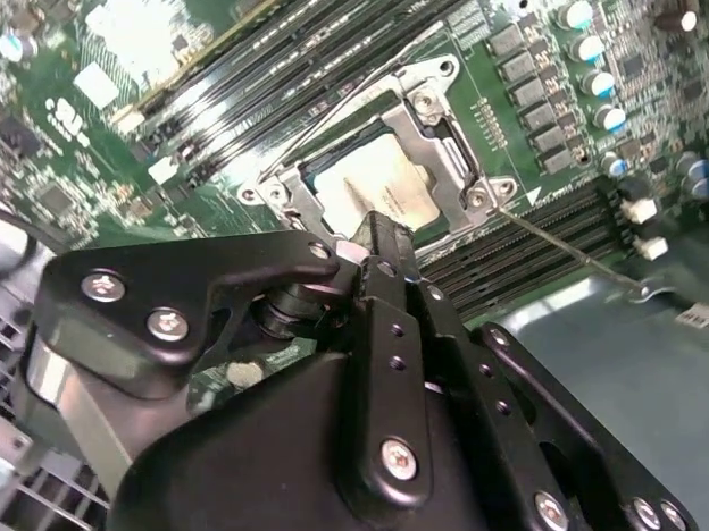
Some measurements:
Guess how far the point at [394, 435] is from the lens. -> Roughly 66 millimeters
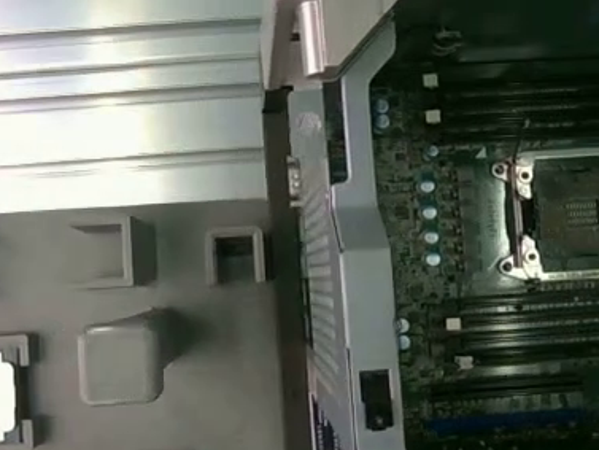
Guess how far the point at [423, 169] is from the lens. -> Roughly 368 millimeters
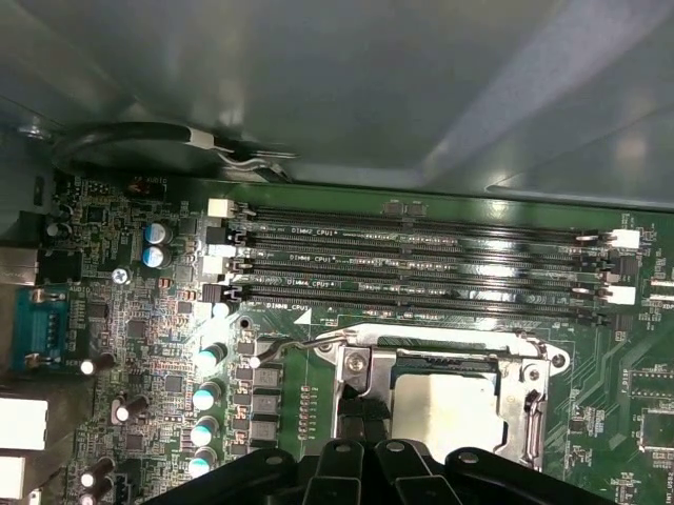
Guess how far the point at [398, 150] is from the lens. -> Roughly 126 millimeters
